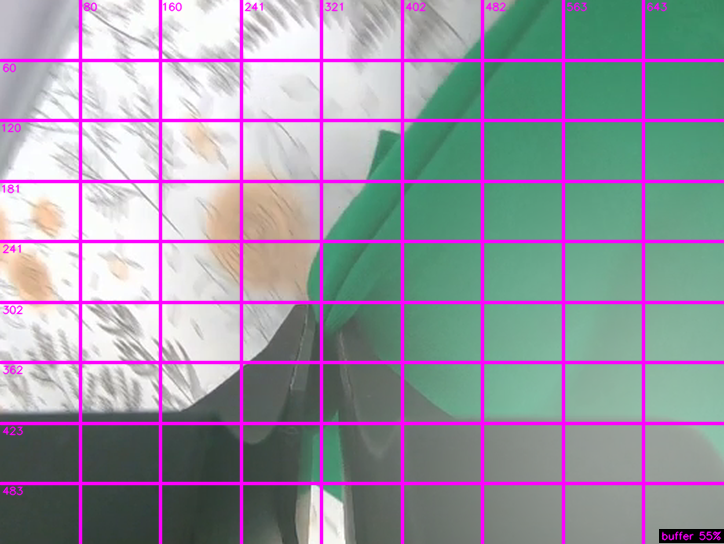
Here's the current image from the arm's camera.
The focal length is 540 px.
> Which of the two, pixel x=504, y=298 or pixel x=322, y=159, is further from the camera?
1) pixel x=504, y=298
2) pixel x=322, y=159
2)
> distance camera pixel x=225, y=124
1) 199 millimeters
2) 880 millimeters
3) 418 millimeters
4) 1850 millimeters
1)
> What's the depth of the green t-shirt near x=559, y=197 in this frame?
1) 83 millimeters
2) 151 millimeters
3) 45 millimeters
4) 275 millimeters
2)
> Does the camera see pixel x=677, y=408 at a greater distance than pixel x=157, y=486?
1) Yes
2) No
1)
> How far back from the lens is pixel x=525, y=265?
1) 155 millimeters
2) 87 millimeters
1)
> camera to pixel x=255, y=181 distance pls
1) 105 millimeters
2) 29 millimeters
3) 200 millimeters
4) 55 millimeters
3)
